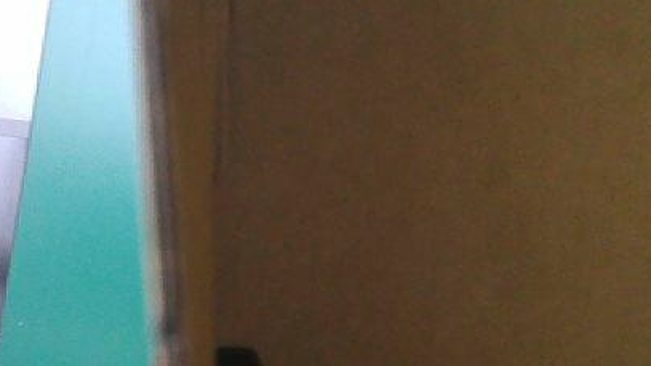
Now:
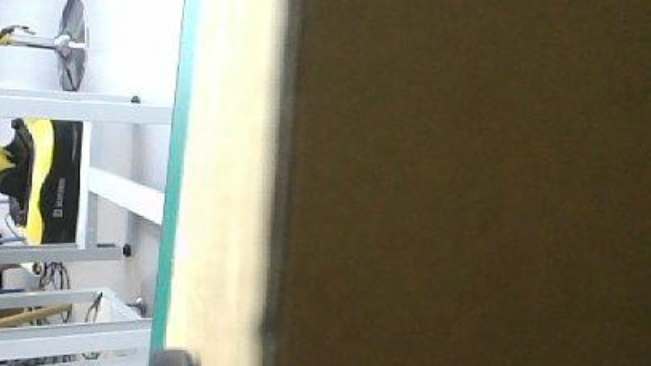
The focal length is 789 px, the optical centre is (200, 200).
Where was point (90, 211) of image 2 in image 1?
out of view
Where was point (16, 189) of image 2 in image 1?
out of view
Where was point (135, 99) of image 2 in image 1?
out of view
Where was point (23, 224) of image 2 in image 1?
out of view
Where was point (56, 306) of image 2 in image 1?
out of view
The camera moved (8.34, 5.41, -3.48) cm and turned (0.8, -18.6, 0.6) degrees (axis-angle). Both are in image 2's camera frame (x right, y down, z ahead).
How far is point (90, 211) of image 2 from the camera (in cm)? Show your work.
Match in image 1: out of view, so can't triangulate
Estimated depth: about 341.9 cm
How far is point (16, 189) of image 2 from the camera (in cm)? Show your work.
Match in image 1: out of view, so can't triangulate
Estimated depth: about 361.7 cm
